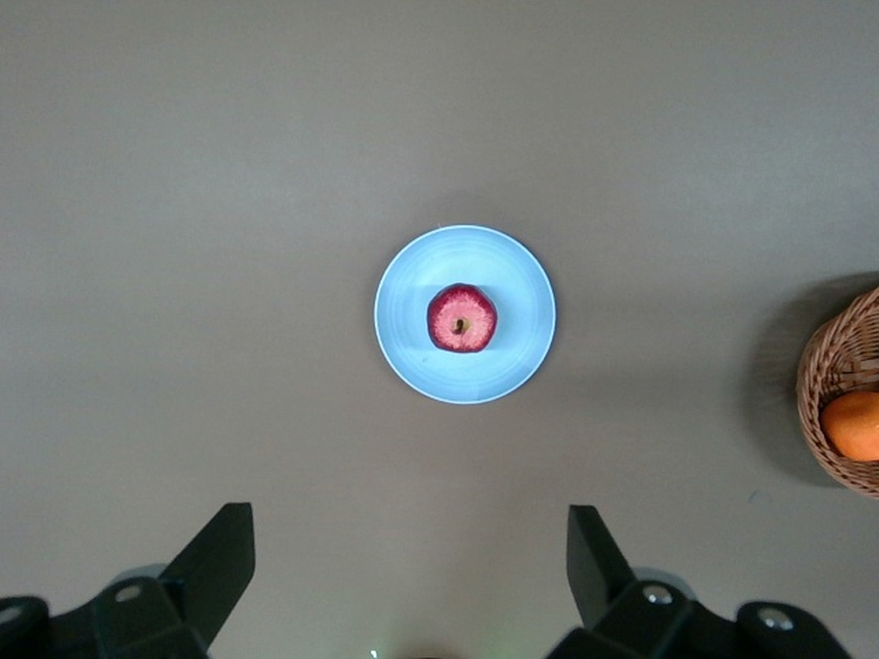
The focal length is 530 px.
Query: hand lined up w/ the apple at pixel 462,315 to within 2 cm?
Result: No.
Query: how far ahead along the gripper direction is the apple at pixel 462,315
Result: 36.8 cm.
